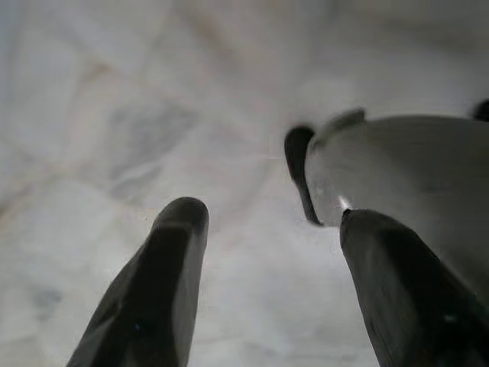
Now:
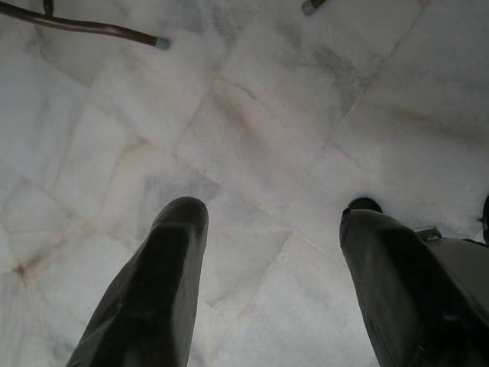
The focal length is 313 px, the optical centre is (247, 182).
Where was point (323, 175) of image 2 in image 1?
[307, 96]
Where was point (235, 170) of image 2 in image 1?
[212, 96]
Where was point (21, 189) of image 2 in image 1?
out of view
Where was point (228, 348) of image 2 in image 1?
[217, 278]
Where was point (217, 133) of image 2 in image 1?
[188, 54]
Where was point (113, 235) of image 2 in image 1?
[83, 177]
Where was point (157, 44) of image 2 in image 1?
out of view
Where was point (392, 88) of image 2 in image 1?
out of view
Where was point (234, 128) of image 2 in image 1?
[208, 47]
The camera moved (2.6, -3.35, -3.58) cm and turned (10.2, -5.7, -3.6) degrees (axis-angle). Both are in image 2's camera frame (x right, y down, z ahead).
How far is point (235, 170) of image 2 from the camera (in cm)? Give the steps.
In image 1: (212, 96)
Lens distortion: small
Without the rotation = (212, 96) rotated by (-10.2, 5.7, 3.6) degrees = (248, 153)
Disparity in y = 153 - 170 = -17 px
Pixels from centre = 153 - 182 = -29 px
Depth = (focal length × move down - pixels from centre × move ahead) / disparity = (313 × (-3.35) - (-29) × (-3.58)) / (-17) = (-1048.55 - 103.82) / (-17) = -1152.37 / (-17) = 67.8 cm
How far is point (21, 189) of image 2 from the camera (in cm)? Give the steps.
In image 1: out of view, so can't triangulate
Depth by eye ≈ 83.6 cm
